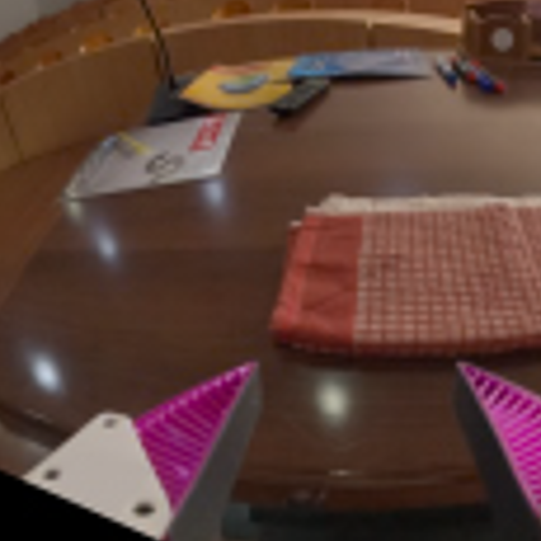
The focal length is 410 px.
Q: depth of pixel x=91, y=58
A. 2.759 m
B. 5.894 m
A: A. 2.759 m
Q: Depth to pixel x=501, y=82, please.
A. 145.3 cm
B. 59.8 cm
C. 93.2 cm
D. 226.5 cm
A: B. 59.8 cm
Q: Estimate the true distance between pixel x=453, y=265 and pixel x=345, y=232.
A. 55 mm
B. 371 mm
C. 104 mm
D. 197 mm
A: C. 104 mm
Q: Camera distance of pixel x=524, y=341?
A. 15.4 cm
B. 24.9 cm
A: B. 24.9 cm
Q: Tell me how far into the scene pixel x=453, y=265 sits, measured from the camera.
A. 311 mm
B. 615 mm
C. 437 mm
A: A. 311 mm
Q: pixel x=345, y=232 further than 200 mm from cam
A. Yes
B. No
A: A. Yes
